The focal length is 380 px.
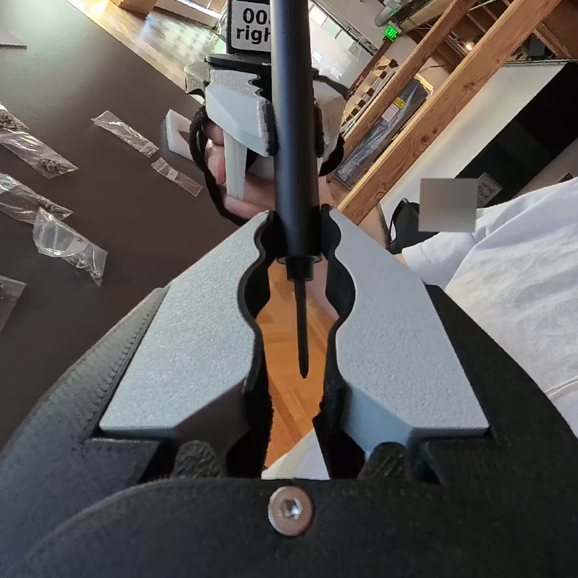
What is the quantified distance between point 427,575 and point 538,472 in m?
0.025

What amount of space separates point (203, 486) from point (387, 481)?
0.085 feet

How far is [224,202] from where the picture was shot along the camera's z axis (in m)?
0.263

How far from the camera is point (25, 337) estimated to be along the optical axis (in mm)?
230

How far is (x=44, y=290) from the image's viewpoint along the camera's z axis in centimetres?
25.6

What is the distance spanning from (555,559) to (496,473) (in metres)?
0.011

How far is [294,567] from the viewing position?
4.9 centimetres

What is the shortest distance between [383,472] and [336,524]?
0.45 inches

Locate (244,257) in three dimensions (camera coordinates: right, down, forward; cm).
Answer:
(-1.2, -1.0, 10.6)

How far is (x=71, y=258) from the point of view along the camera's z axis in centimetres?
28.6

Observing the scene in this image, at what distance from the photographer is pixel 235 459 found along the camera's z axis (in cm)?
22.3

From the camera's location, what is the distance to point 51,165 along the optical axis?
1.114 ft

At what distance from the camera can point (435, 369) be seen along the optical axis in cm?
7.5

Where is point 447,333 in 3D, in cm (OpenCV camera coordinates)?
(3.4, 0.9, 8.2)

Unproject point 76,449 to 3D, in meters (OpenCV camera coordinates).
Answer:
(-0.034, 0.025, 0.066)

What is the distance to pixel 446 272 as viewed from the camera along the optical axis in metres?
0.354
